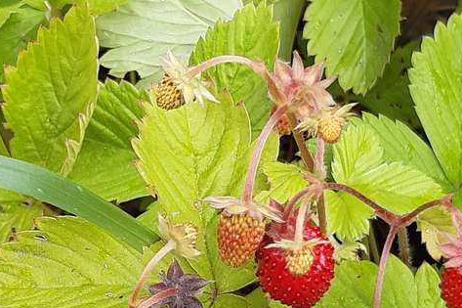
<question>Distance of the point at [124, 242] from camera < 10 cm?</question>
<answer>no</answer>
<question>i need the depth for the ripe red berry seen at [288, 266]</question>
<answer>The depth is 24.2 cm.</answer>
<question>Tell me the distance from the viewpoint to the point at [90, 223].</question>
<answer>It's about 27.1 cm away.</answer>
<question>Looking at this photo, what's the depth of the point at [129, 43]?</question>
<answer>Around 32.9 cm.</answer>
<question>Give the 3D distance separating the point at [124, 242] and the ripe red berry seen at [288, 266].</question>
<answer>3.9 cm</answer>
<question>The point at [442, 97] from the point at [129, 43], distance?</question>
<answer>The distance is about 6.8 cm.</answer>
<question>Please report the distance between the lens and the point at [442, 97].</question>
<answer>The depth is 31.2 cm.</answer>
